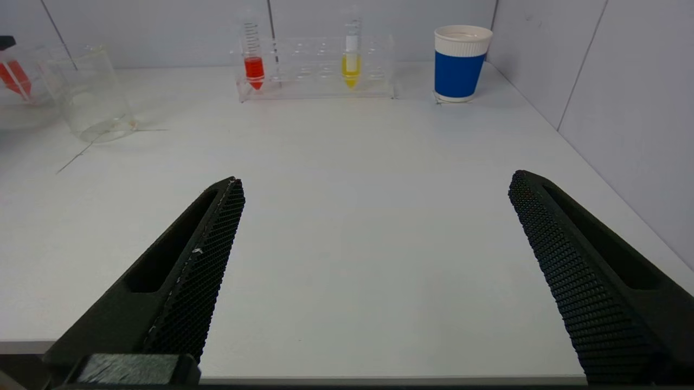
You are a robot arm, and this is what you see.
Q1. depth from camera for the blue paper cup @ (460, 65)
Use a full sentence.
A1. The depth at the blue paper cup @ (460, 65) is 48 cm.

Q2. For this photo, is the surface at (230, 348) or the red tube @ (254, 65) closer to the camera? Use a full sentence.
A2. Checking the surface at (230, 348) against the red tube @ (254, 65), the one with less depth is the surface at (230, 348).

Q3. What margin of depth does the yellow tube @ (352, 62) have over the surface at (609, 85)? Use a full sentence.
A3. The yellow tube @ (352, 62) is farther from the camera than the surface at (609, 85) by 16 cm.

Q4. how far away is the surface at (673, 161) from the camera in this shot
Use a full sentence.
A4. In this image, the depth of the surface at (673, 161) is roughly 28 cm.

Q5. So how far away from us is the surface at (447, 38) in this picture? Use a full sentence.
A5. The distance from the camera to the surface at (447, 38) is 46 cm.

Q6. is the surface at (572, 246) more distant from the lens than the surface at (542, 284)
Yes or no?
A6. no

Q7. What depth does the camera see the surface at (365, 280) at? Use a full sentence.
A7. The depth at the surface at (365, 280) is 27 cm.

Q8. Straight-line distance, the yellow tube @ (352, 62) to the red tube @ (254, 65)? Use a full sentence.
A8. The vector from the yellow tube @ (352, 62) to the red tube @ (254, 65) has a length of 15 cm.

